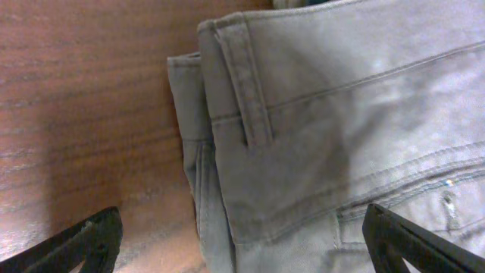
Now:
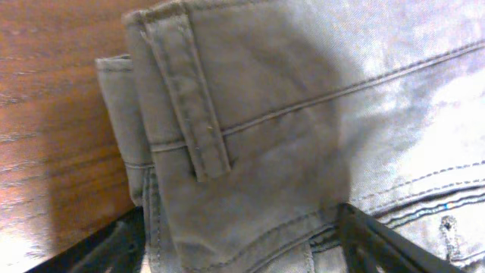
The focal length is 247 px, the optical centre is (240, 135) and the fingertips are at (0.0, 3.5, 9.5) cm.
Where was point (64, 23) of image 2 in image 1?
[141, 32]
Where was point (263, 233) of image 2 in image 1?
[298, 199]
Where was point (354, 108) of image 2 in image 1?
[366, 96]
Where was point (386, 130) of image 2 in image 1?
[393, 114]
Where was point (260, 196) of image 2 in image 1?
[295, 165]
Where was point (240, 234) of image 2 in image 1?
[278, 197]
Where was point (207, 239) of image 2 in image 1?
[251, 199]
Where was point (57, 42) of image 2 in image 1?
[136, 46]
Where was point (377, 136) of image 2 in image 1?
[386, 118]
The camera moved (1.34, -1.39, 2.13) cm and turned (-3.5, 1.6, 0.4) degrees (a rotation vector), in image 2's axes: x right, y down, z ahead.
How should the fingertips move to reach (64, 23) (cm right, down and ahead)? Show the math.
Match in image 1: (141, 32)
Lens distortion: small
Without the rotation = (141, 32) rotated by (3.5, -1.6, -0.4) degrees = (129, 13)
Shift in x = 129 - 64 = 65 px
Pixels from centre = 129 - 240 = -111 px
Depth = (focal length × move right - pixels from centre × move ahead) / shift = (247 × 1.34 - (-111) × 2.13) / 65 = (330.98 - (-236.43)) / 65 = 567.41 / 65 = 8.7 cm
Right of the camera = (x - centre x) × depth / focal length = (64 - 240) × 8.7 / 247 = -6.2 cm
Down from the camera = (y - centre y) × depth / focal length = (23 - 135) × 8.7 / 247 = -3.9 cm
Offset = (right, down, depth) - fingertips = (-6.2, -3.9, 8.7) - (0.0, 3.5, 9.5) = (-6.2, -7.4, -0.8) cm
Between the fingers? no
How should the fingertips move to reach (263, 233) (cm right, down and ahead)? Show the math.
Match in image 1: (298, 199)
Lens distortion: small
Without the rotation = (298, 199) rotated by (3.5, -1.6, -0.4) degrees = (290, 182)
Shift in y = 182 - 233 = -51 px
Pixels from centre = 182 - 135 = 47 px
Depth = (focal length × move down - pixels from centre × move ahead) / shift = (247 × (-1.39) - 47 × 2.13) / (-51) = (-343.33 - 100.11) / (-51) = -443.44 / (-51) = 8.7 cm
Right of the camera = (x - centre x) × depth / focal length = (263 - 240) × 8.7 / 247 = 0.8 cm
Down from the camera = (y - centre y) × depth / focal length = (233 - 135) × 8.7 / 247 = 3.5 cm
Offset = (right, down, depth) - fingertips = (0.8, 3.5, 8.7) - (0.0, 3.5, 9.5) = (0.8, 0.0, -0.8) cm
Between the fingers? yes
